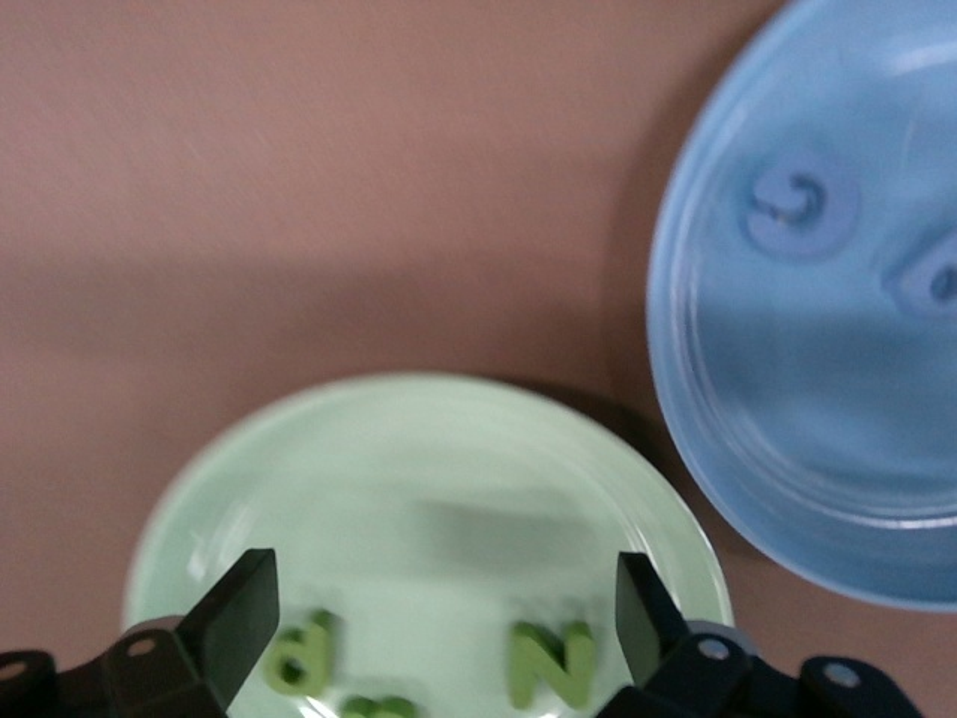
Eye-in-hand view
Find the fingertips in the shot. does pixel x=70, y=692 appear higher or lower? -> lower
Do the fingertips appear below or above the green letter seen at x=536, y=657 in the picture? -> above
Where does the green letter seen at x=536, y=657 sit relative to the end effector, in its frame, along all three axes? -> 2.9 cm to the right, 4.5 cm down, 3.7 cm forward
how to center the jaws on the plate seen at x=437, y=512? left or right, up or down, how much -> 0.6 cm to the left, 0.8 cm up
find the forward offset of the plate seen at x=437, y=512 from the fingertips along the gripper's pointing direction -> 3.8 cm
